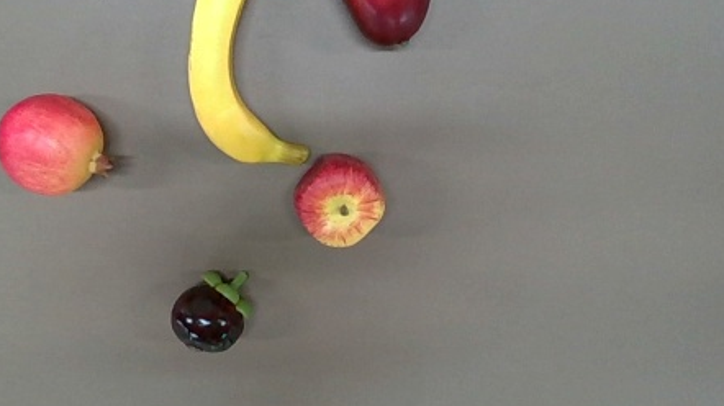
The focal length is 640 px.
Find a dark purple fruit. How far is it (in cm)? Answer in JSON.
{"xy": [208, 315], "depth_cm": 51.9}
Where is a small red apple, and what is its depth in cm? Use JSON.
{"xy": [339, 200], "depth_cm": 47.4}
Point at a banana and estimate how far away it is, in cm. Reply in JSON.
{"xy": [230, 123], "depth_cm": 48.8}
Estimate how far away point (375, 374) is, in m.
0.589
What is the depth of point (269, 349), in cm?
58.5
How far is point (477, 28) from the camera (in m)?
0.489
